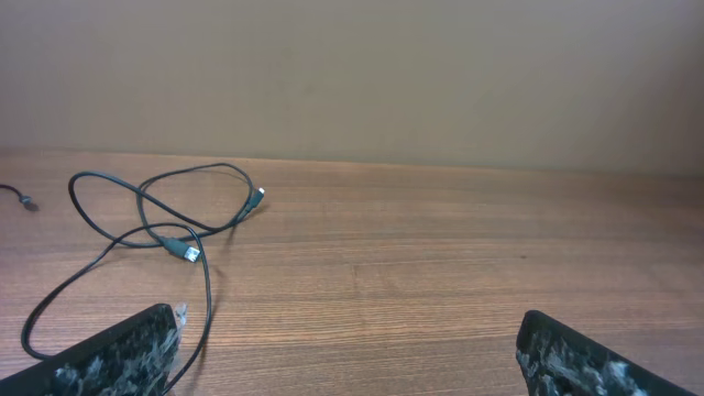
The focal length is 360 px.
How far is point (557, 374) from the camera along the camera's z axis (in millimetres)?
80

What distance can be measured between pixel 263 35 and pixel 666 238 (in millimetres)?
670

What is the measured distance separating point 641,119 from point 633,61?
0.128 meters

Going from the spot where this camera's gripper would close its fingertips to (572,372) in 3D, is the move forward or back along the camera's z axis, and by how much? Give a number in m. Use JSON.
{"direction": "back", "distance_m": 0.021}

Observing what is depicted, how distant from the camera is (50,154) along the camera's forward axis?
0.539 m

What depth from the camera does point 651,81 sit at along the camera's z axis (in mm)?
650

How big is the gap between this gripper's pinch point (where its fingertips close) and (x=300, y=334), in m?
0.230

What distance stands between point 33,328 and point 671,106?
1.000m

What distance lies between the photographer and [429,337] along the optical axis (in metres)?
0.318

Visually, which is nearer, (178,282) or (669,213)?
(178,282)

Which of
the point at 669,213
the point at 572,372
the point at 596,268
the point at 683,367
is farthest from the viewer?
the point at 669,213

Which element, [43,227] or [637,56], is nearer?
[43,227]

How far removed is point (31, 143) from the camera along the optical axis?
554 millimetres

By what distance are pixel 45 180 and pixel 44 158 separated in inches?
3.06

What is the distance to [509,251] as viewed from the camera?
0.448 meters

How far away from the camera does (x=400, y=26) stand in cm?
54.6

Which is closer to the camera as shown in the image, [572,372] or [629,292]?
[572,372]

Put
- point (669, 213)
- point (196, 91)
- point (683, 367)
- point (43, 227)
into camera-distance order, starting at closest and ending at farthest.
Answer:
point (683, 367)
point (43, 227)
point (196, 91)
point (669, 213)

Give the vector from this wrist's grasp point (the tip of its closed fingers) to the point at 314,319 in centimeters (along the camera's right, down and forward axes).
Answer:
(-3.4, 7.5, 22.6)

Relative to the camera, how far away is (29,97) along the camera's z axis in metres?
0.523

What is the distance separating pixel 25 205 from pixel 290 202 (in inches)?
12.34

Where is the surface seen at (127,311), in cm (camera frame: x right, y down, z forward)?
(-19.4, 9.7, 30.4)

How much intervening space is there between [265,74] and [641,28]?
0.634m

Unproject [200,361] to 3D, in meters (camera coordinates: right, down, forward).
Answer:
(-0.117, 0.125, 0.272)

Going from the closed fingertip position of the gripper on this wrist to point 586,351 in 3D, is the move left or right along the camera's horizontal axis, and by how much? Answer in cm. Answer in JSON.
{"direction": "right", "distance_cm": 4.8}

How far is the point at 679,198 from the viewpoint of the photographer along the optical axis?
0.661m

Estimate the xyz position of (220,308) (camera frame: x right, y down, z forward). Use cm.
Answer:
(-11.9, 9.8, 31.9)
